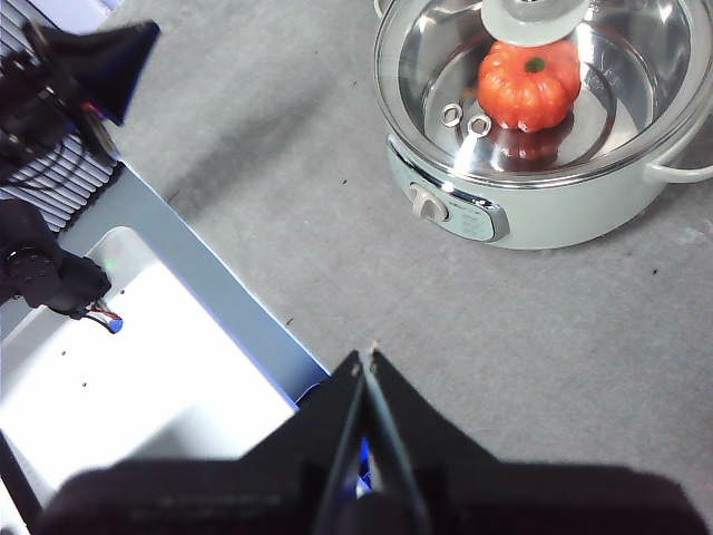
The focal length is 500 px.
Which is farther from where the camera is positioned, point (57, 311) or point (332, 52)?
point (332, 52)

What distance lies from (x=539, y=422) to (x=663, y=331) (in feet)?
0.402

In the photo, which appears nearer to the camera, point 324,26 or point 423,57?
point 423,57

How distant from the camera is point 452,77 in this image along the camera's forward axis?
18.79 inches

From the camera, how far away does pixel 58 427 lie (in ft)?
1.717

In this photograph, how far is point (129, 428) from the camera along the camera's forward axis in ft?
1.645

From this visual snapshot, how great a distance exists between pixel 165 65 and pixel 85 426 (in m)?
0.455

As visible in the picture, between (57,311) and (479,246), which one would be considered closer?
(479,246)

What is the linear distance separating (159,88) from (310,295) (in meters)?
0.369

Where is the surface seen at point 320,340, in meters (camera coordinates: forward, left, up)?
(0.481, 0.043, -0.072)

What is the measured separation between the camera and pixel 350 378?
110 mm

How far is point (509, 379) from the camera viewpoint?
1.393 ft

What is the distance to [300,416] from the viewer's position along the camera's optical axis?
0.093 metres

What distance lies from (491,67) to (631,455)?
12.72 inches

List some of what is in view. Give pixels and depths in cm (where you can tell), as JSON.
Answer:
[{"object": "pale base plate", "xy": [156, 380], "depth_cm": 51.1}, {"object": "glass lid", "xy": [535, 85]}]

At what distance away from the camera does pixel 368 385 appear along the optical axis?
0.110 metres

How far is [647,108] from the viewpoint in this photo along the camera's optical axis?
414 millimetres

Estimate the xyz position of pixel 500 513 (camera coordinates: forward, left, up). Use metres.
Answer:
(0.053, -0.014, -0.026)
